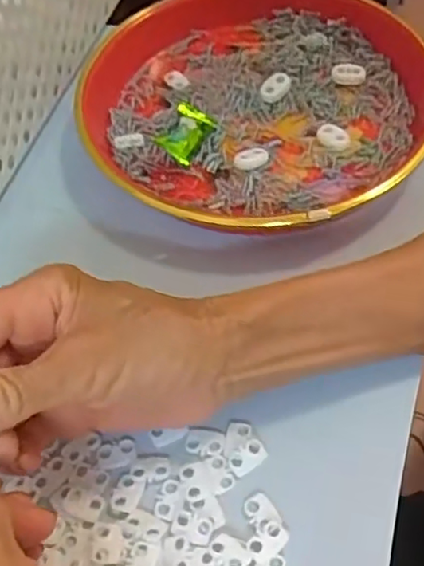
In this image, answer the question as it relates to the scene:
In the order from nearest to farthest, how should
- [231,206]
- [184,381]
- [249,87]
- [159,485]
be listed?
[184,381] → [159,485] → [231,206] → [249,87]

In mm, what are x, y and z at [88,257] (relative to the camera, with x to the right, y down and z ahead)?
(-70, -14, 371)

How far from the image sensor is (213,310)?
0.848 ft

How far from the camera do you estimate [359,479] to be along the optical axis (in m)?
0.272

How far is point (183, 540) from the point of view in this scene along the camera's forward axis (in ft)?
0.850

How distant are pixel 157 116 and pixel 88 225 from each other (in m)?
0.095

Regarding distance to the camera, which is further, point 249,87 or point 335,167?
point 249,87

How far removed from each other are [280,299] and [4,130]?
0.704 ft

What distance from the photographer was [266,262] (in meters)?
0.354

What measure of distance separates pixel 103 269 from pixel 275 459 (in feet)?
0.508

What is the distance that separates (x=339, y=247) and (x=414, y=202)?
2.25 inches

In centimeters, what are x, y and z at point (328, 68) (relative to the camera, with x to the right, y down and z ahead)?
(8.1, -14.5, 43.7)

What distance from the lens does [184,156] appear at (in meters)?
0.389

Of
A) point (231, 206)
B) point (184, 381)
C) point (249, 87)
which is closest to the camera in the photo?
point (184, 381)

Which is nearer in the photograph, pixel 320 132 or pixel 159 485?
pixel 159 485

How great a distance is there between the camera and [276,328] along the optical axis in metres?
0.264

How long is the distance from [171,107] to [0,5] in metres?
0.114

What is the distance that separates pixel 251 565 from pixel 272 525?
0.062ft

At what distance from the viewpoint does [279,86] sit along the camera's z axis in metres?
0.419

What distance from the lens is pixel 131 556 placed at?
25.7cm

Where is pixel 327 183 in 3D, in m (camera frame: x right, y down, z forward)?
(0.070, -0.059, 0.377)

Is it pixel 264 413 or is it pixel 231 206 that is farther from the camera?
pixel 231 206

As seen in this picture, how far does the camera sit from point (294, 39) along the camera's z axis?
0.450 metres
